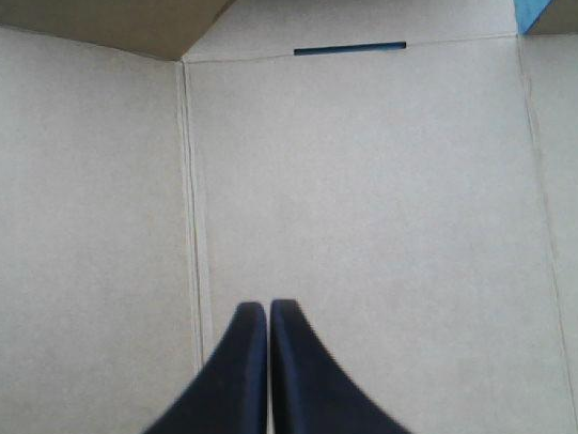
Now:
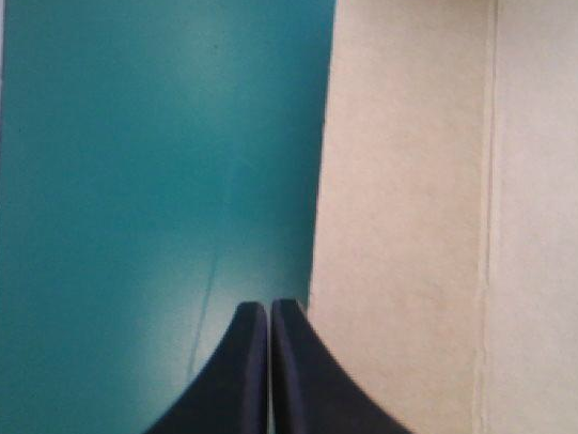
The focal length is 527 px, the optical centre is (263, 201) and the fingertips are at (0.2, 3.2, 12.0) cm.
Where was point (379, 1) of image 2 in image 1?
[32, 70]
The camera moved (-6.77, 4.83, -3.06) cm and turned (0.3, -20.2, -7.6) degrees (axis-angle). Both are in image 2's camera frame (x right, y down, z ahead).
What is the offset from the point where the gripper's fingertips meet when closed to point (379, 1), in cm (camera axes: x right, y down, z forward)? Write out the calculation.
In image 1: (32, 70)
Lens distortion: small
Without the rotation = (32, 70) rotated by (-0.3, 20.2, 7.6) degrees = (248, 68)
Parallax in x = 248 - 379 = -131 px
Pixels from centre = 248 - 263 = -15 px
Depth = (focal length × move right - pixels from centre × move ahead) / parallax = (527 × (-6.77) - (-15) × (-3.06)) / (-131) = (-3567.79 - 45.9) / (-131) = -3613.69 / (-131) = 27.6 cm
Right of the camera = (x - centre x) × depth / focal length = (379 - 263) × 27.6 / 527 = 6.1 cm
Down from the camera = (y - centre y) × depth / focal length = (1 - 201) × 27.6 / 527 = -10.5 cm
From the fingertips = (right, down, depth) - fingertips = (6.1, -10.5, 27.6) - (0.2, 3.2, 12.0) = (5.9, -13.7, 15.6) cm
Between the fingers? no
